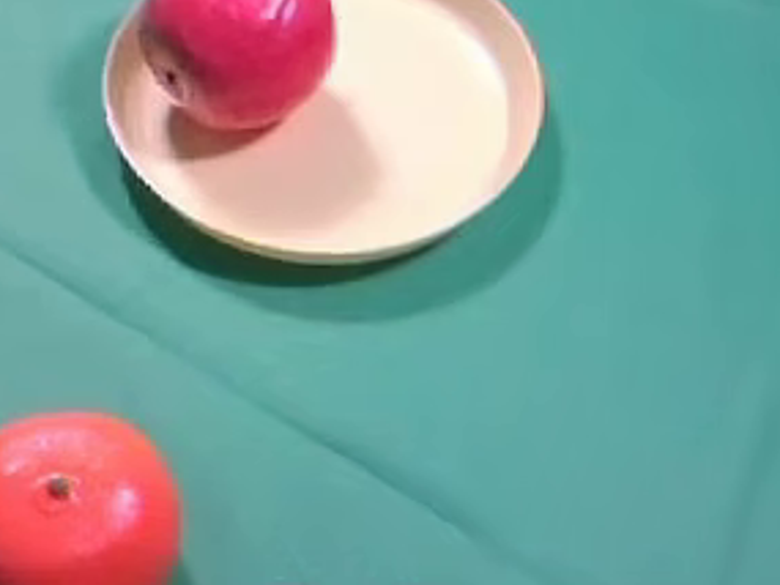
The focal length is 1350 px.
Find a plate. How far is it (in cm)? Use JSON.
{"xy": [420, 129], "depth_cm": 57.5}
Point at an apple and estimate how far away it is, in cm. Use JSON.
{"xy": [236, 28], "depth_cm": 49.8}
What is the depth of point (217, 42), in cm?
50.1
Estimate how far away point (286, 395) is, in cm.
50.3
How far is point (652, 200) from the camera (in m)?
0.566
